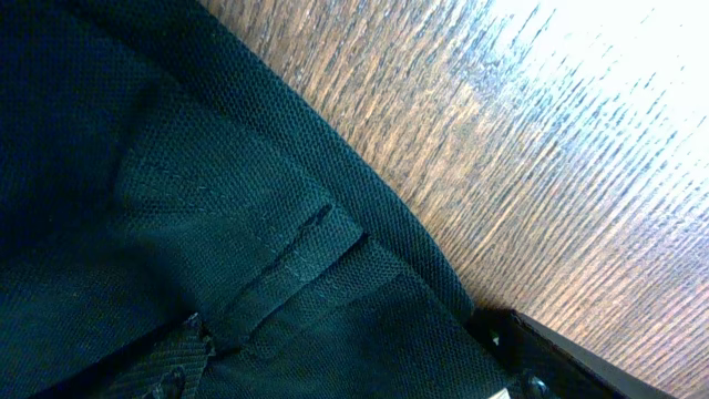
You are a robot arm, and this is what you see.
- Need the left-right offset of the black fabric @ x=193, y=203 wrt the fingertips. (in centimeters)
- I'd say 3.2cm left.
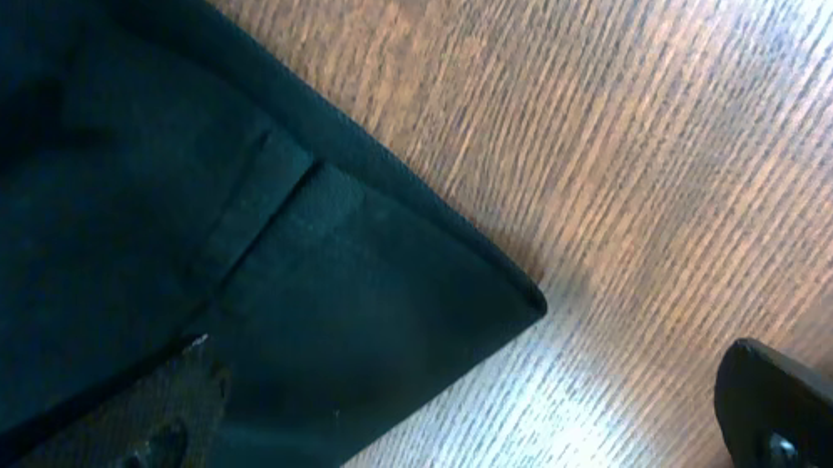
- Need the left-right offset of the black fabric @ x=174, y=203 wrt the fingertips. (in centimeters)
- I'd say 6.5cm left.
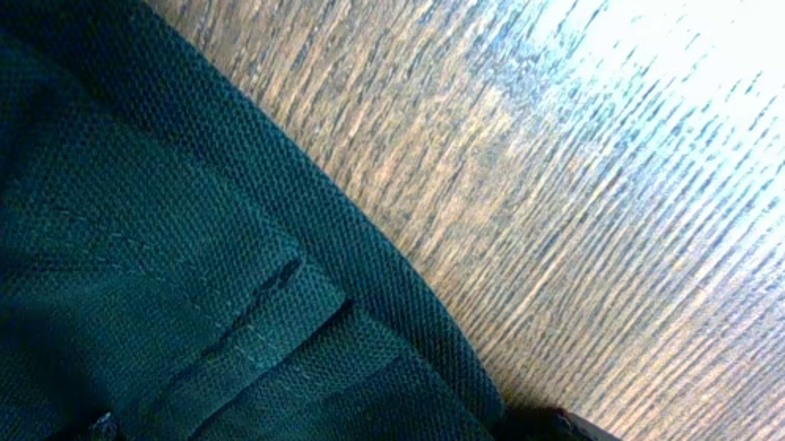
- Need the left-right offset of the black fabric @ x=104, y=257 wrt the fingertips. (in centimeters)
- I'd say 3.2cm left.
